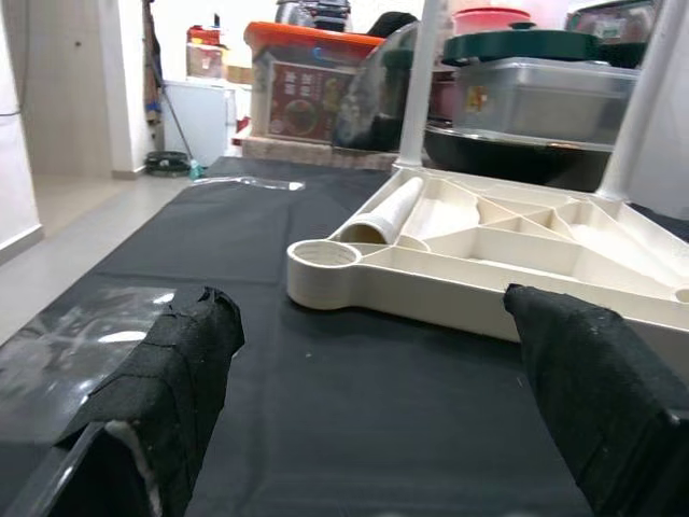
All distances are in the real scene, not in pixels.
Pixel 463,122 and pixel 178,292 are 858 millimetres apart.
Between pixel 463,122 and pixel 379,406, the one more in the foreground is pixel 379,406.
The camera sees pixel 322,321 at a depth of 302 millimetres.
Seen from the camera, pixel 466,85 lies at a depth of 991 millimetres.
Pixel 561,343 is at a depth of 83 millimetres.
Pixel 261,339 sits 273 millimetres from the camera.
